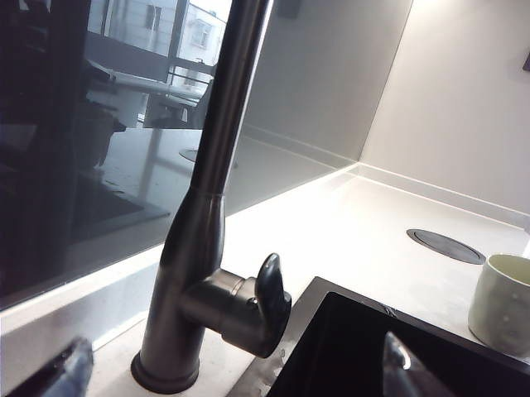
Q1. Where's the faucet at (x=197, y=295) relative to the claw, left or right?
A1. left

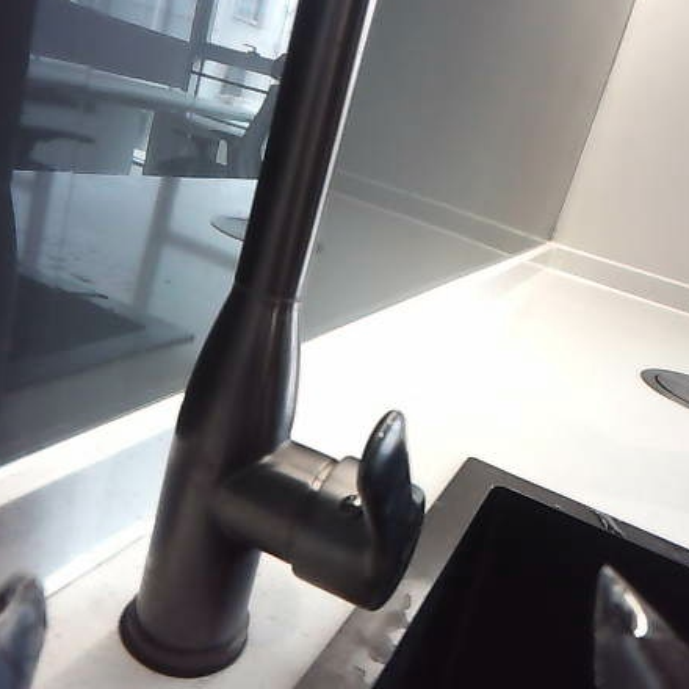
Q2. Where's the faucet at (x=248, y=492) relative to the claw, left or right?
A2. left

